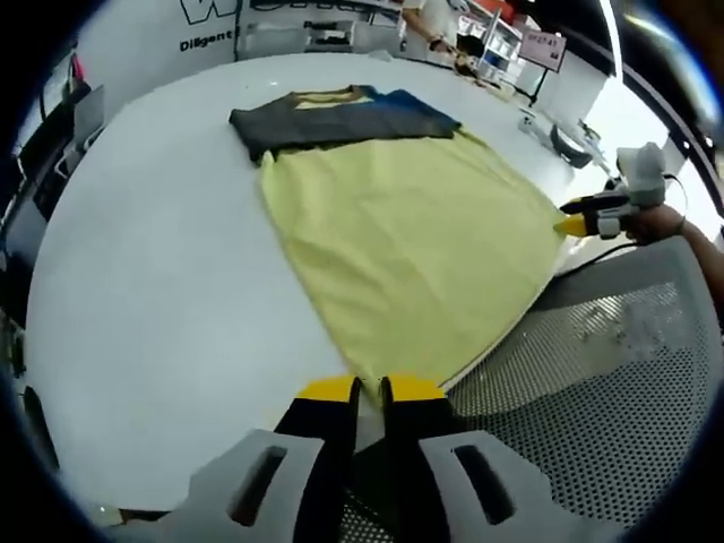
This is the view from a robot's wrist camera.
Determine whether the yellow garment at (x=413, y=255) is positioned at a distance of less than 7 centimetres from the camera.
nope
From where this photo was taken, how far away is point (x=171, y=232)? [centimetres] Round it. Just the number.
15
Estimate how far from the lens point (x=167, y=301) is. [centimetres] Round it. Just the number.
12
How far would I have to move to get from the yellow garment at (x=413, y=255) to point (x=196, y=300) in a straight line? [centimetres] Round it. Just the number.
16
